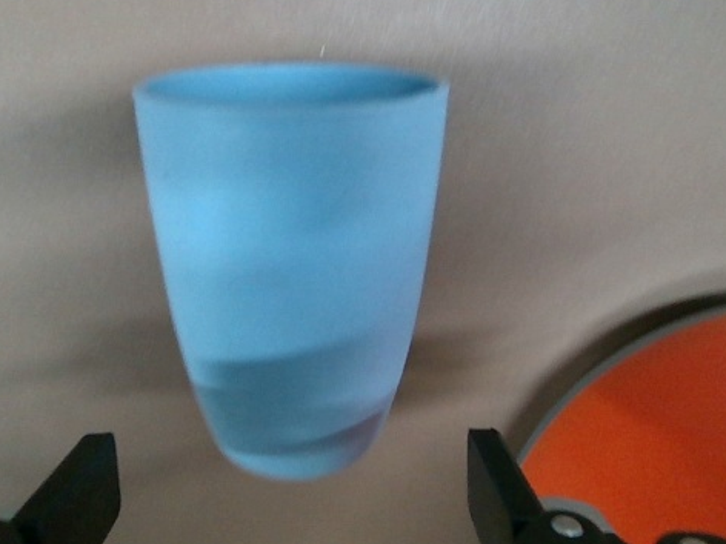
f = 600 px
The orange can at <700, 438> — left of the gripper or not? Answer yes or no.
no
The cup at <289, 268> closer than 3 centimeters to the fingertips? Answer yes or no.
no
